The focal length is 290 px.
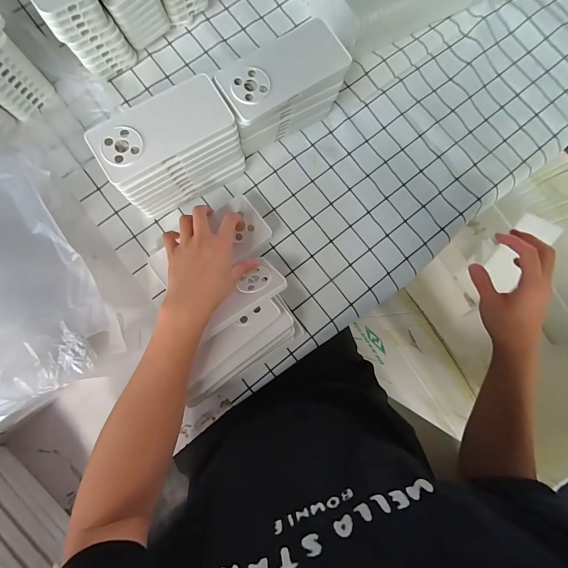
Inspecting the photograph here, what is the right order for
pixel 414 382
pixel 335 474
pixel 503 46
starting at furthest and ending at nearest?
1. pixel 414 382
2. pixel 503 46
3. pixel 335 474

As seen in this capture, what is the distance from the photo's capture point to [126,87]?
463mm

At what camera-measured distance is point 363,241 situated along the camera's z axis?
0.456 meters

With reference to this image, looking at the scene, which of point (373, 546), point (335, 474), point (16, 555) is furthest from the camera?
point (16, 555)

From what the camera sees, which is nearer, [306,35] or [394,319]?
[306,35]

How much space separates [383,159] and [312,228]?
16.5 cm

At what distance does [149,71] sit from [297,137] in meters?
0.261

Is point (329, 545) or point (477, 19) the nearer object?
point (329, 545)

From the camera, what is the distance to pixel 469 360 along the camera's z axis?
2.053ft

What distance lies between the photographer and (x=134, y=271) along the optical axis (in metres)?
0.433

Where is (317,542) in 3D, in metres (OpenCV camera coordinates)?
(0.025, 0.195, 0.220)

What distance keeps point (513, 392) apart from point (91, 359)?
1.590ft

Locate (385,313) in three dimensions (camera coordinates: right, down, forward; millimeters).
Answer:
(208, 61, 597)

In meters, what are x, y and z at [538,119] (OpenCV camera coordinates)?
(0.435, -0.282, 0.497)

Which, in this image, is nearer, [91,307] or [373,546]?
[373,546]

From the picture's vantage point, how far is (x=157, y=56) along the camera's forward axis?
0.472m

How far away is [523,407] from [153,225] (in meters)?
0.543

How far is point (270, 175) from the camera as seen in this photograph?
0.460 meters

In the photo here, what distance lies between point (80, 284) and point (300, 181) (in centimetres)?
33.3

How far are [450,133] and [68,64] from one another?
1.989 feet

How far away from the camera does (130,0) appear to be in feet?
1.337

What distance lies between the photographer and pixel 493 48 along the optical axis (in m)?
0.505

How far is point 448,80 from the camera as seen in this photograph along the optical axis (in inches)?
19.51
